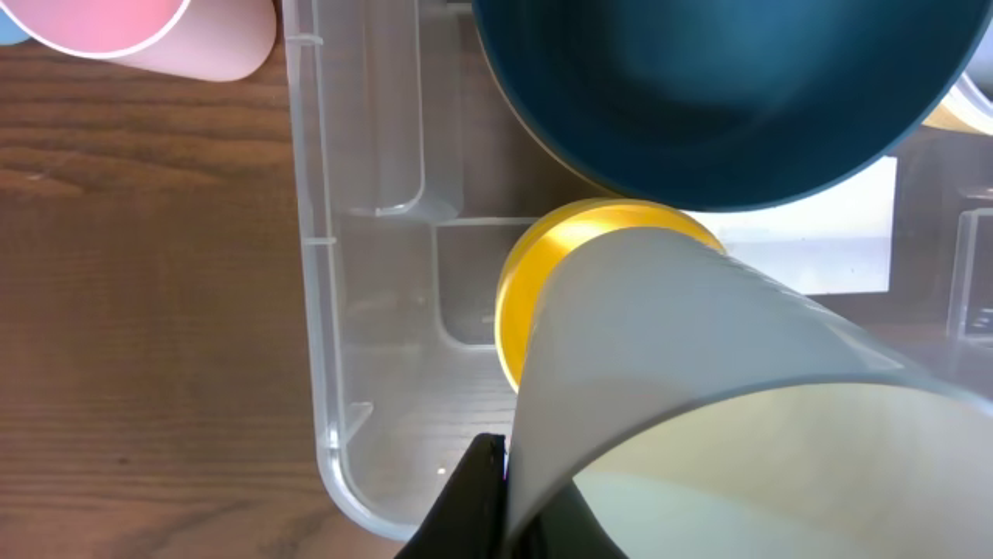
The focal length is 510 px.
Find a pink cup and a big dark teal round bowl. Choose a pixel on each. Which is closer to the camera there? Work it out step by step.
Pink cup: pixel (202, 39), depth: about 19.2 cm
Big dark teal round bowl: pixel (719, 106), depth: about 21.9 cm
Depths: 19.2 < 21.9
Closer: pink cup
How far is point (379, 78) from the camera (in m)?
0.25
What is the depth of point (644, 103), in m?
0.23
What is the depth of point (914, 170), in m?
0.25
